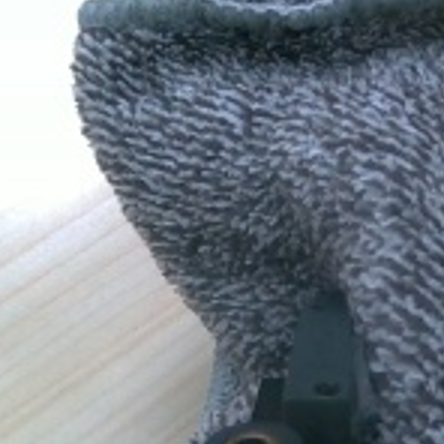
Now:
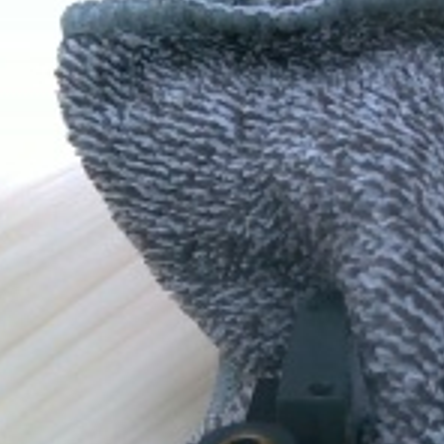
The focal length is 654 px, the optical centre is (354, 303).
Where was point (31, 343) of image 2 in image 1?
out of view
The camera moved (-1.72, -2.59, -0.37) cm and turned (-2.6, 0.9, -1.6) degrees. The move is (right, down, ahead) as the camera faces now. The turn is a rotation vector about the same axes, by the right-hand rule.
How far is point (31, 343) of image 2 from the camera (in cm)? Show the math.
Match in image 1: out of view, so can't triangulate
Depth by eye: about 18.9 cm
